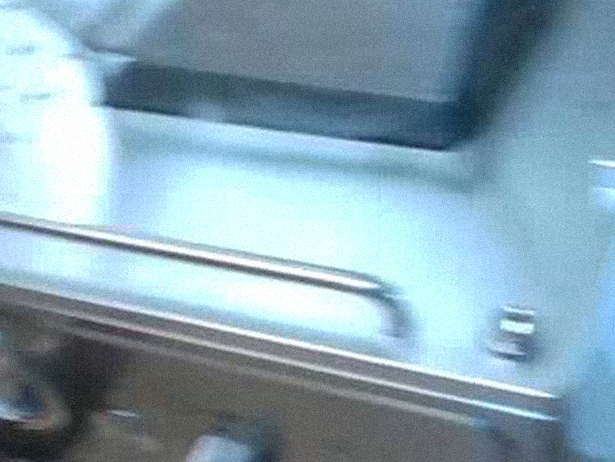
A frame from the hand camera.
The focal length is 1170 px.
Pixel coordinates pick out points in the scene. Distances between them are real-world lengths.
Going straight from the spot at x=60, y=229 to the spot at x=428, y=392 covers 98 mm.
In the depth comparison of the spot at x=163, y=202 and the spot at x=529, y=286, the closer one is the spot at x=529, y=286.
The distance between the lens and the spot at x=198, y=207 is 265 mm.
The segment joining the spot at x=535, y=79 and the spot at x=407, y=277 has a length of 62 mm.
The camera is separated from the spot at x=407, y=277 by 236 mm.
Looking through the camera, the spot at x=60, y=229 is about 270 mm away.
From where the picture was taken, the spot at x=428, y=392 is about 222 mm away.
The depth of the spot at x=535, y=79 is 269 mm.
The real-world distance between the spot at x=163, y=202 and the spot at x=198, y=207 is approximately 9 mm.
